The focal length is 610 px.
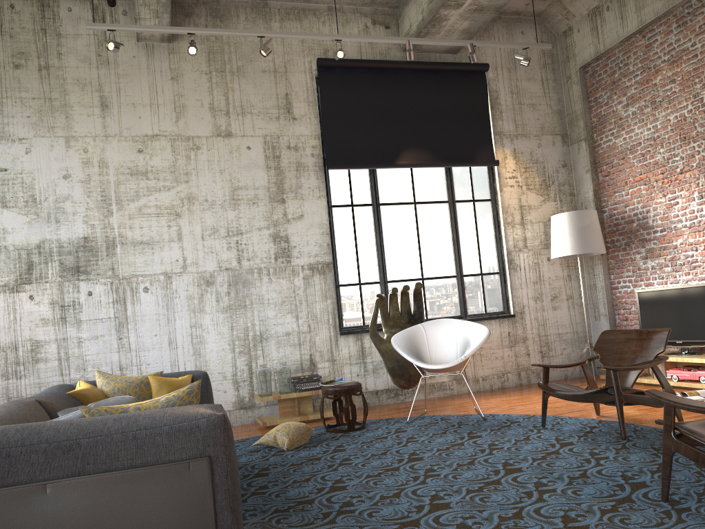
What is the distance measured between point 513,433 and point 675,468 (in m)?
1.62

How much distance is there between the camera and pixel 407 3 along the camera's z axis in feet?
26.3

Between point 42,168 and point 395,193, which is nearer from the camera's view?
point 42,168

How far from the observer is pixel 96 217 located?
7.00m

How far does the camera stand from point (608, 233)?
845 centimetres

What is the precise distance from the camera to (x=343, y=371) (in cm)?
769

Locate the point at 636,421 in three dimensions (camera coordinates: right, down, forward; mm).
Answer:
(2482, 1197, 5334)

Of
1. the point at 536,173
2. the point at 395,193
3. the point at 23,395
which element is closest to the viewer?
the point at 23,395

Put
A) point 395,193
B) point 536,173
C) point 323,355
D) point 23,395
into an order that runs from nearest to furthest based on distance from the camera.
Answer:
point 23,395 → point 323,355 → point 395,193 → point 536,173

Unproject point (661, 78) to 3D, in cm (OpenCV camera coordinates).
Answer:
(375, -249, 739)

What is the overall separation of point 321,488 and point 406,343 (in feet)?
8.88

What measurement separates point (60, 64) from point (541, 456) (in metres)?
6.59

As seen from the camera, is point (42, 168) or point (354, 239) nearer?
point (42, 168)

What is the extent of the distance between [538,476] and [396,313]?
3734 mm

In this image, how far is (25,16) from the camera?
22.8 ft

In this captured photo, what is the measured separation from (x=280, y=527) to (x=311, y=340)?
4243mm

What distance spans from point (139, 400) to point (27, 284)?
315cm

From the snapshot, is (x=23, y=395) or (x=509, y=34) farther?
(x=509, y=34)

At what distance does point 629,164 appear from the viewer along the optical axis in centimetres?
799

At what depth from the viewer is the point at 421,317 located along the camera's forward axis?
24.6ft

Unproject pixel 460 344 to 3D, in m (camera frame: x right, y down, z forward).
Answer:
(1.19, 0.66, 6.68)

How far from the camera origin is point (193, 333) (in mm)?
7207

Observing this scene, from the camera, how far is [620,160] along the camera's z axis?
814 centimetres
